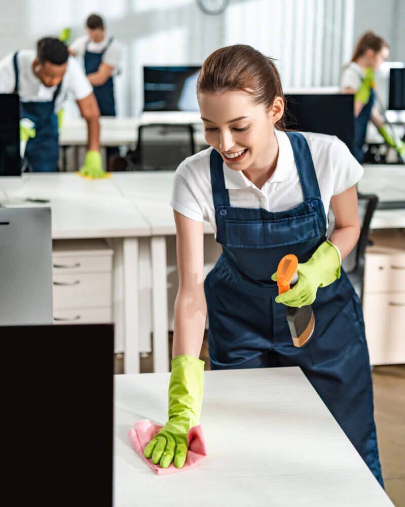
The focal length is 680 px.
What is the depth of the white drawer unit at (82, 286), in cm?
267.4
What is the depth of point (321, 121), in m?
3.06
